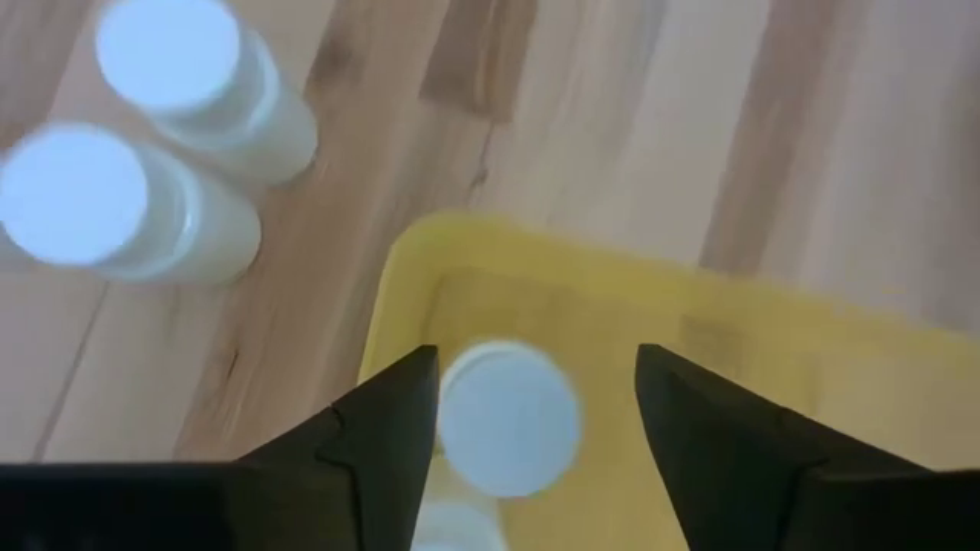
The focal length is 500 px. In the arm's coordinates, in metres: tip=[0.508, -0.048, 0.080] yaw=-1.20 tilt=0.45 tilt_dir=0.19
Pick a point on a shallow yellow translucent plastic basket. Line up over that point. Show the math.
Shallow yellow translucent plastic basket: pixel (484, 280)
Going straight down, the gripper lands at: (526, 356)
Offset right in the image: about -0.006 m
Offset up in the image: about 0.025 m
Image right, in the arm's axes = (cos(yaw), sin(yaw)) = (cos(-1.20), sin(-1.20)) = (0.362, -0.932)
Image up, in the arm's axes = (-sin(yaw), cos(yaw)) = (0.932, 0.362)
Move = offset right * image right + offset up * image up = -0.006 * (0.362, -0.932) + 0.025 * (0.932, 0.362) = (0.021, 0.015) m
Goal = tip + move = (0.508, -0.048) + (0.021, 0.015) = (0.529, -0.033) m
Length of the move = sqrt(0.021^2 + 0.015^2) = 0.026 m
Already lined up (within 0.02 m)? 0.026 >= 0.02, so no
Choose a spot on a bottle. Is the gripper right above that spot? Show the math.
Bottle: pixel (186, 61)
Going straight down, the gripper lands at: (526, 356)
Offset right in the image: about -0.088 m
Offset up in the image: about 0.075 m
Image right, in the arm's axes = (cos(yaw), sin(yaw)) = (cos(-1.20), sin(-1.20)) = (0.362, -0.932)
Image up, in the arm's axes = (-sin(yaw), cos(yaw)) = (0.932, 0.362)
Move = offset right * image right + offset up * image up = -0.088 * (0.362, -0.932) + 0.075 * (0.932, 0.362) = (0.038, 0.109) m
Goal = tip + move = (0.508, -0.048) + (0.038, 0.109) = (0.546, 0.061) m
Length of the move = sqrt(0.038^2 + 0.109^2) = 0.115 m
Lined up (within 0.02 m)? 0.115 >= 0.02, so no
